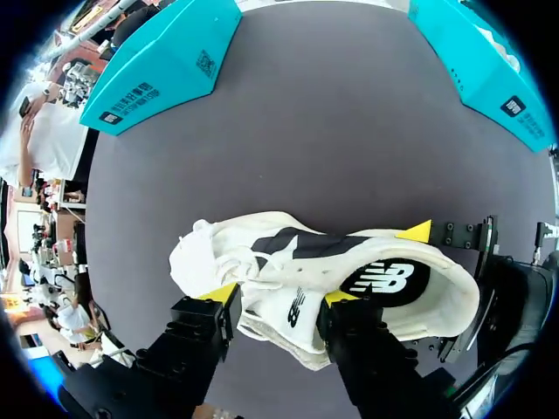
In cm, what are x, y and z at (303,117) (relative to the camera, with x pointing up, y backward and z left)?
(11.6, -20.0, -3.1)

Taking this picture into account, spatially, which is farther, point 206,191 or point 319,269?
point 206,191

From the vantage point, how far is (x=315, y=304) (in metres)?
0.097

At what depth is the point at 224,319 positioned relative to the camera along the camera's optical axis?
8.1cm

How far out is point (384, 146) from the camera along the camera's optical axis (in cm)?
17.5

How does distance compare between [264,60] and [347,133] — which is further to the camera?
[264,60]

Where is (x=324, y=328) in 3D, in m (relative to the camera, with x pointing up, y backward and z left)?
(-0.063, -0.085, -0.025)

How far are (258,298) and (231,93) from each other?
269 mm

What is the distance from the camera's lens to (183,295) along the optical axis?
0.782ft

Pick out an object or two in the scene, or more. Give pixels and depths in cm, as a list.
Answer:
- shoe tongue (293, 307): 10.2 cm
- dark insole (384, 279): 14.1 cm

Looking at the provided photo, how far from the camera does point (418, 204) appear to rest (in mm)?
164

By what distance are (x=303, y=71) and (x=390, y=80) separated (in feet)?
0.412

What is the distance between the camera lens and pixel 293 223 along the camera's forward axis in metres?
0.187

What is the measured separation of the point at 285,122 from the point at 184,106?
0.193m

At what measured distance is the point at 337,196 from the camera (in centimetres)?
18.9

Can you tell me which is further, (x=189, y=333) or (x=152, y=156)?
(x=152, y=156)

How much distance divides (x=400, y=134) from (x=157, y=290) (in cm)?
43.4

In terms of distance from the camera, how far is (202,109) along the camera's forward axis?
24.1cm
